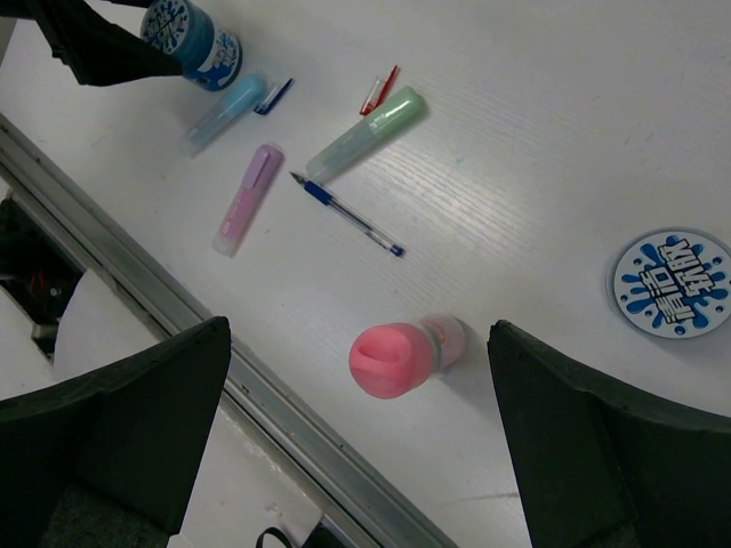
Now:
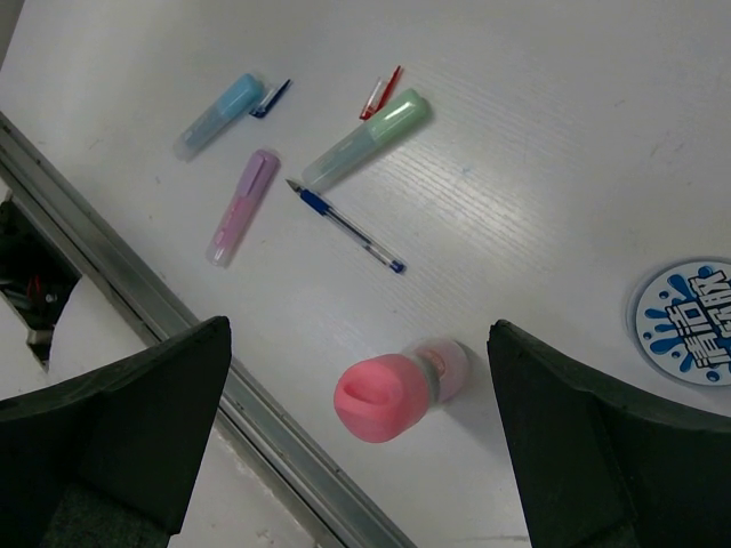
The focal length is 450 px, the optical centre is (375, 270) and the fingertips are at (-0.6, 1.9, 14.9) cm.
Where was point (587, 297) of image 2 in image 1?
[571, 272]
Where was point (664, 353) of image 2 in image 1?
[638, 312]
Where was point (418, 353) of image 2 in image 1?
[422, 323]
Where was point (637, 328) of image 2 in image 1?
[615, 291]
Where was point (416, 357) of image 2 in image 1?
[420, 326]
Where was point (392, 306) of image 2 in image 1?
[392, 287]
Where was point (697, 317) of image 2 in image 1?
[665, 280]
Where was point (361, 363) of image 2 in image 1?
[374, 328]
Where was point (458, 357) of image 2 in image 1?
[456, 331]
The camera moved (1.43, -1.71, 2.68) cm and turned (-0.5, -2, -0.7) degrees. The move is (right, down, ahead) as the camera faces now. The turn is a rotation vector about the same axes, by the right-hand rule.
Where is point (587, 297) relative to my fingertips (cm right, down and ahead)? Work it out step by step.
Same point in image 1: (571, 272)
Lens distortion: small
With the camera's turn undone = (571, 272) rotated by (0.5, 2, 0.7) degrees = (590, 271)
Disparity in y = 271 - 297 = -26 px
Pixels from centre = 271 - 270 = 1 px
Depth = (focal length * move down - pixels from centre * move ahead) / disparity = (450 * (-1.71) - 1 * 2.68) / (-26) = (-769.5 - 2.68) / (-26) = -772.18 / (-26) = 29.7 cm
Right of the camera = (x - centre x) * depth / focal length = (587 - 375) * 29.7 / 450 = 14.0 cm
Down from the camera = (y - centre y) * depth / focal length = (297 - 270) * 29.7 / 450 = 1.8 cm
From the fingertips = (right, down, depth) - fingertips = (14.0, 1.8, 29.7) - (-0.6, 1.9, 14.9) = (14.6, -0.1, 14.8) cm
Would closing now pinch that exact spot? no
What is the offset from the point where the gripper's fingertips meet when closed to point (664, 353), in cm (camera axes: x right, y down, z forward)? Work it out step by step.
Same point in image 1: (638, 312)
Lens distortion: small
With the camera's turn undone = (638, 312) rotated by (0.5, 2, 0.7) degrees = (659, 312)
Disparity in y = 312 - 353 = -41 px
Pixels from centre = 312 - 270 = 42 px
Depth = (focal length * move down - pixels from centre * move ahead) / disparity = (450 * (-1.71) - 42 * 2.68) / (-41) = (-769.5 - 112.56) / (-41) = -882.06 / (-41) = 21.5 cm
Right of the camera ≈ 14.0 cm
Down from the camera ≈ 4.0 cm
From the fingertips = (right, down, depth) - fingertips = (14.0, 4.0, 21.5) - (-0.6, 1.9, 14.9) = (14.6, 2.1, 6.6) cm
Would closing now pinch that exact spot? no
